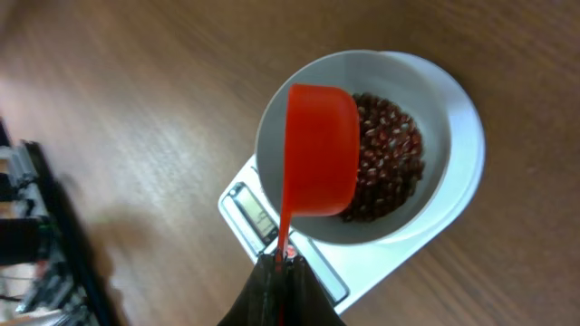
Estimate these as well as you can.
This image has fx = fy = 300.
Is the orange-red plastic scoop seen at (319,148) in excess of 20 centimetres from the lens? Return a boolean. false
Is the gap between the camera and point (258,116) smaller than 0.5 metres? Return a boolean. true
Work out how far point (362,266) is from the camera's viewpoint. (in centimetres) Looks like 22.3 centimetres.
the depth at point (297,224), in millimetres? Looks like 189 millimetres.
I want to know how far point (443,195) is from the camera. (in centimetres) Close to 19.0 centimetres.
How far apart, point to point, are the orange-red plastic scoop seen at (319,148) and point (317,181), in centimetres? Close to 1.2 centimetres.
